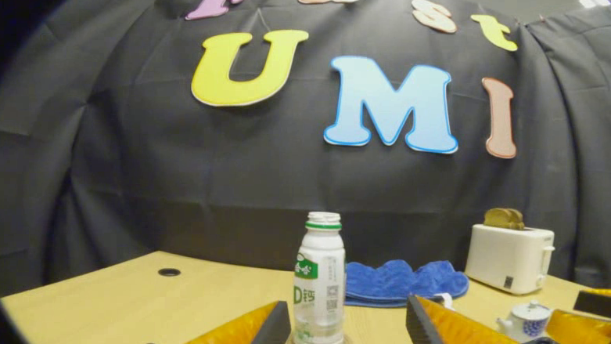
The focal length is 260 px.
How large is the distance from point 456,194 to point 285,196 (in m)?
0.48

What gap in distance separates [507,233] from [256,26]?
1.03m

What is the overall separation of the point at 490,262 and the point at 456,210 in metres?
0.20

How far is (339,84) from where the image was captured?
2.193 feet

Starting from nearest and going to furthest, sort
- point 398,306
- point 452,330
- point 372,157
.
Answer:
point 452,330, point 398,306, point 372,157

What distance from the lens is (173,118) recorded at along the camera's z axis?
0.67 meters

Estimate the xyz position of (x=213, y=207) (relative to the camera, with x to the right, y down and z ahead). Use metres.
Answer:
(-0.254, 0.103, 0.643)

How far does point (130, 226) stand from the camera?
0.64 m

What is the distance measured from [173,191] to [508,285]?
0.93 m

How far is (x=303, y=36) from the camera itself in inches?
27.45

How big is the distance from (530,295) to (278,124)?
0.83 m

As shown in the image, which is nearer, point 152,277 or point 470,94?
point 152,277

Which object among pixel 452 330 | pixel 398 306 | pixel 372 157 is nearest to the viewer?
pixel 452 330

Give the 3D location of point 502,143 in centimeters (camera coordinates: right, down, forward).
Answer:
(64.8, -12.7, 64.1)

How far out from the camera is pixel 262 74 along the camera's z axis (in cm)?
68.1

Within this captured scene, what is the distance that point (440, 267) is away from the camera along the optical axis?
1.707 feet

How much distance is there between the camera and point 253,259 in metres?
0.64

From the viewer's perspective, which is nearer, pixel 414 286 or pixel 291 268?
pixel 414 286

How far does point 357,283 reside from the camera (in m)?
0.48

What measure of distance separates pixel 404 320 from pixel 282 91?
0.69 m

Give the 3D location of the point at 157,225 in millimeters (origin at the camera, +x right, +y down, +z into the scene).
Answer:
(-459, 168, 654)

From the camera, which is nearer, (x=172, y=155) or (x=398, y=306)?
(x=398, y=306)

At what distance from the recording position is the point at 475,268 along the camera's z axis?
0.52m
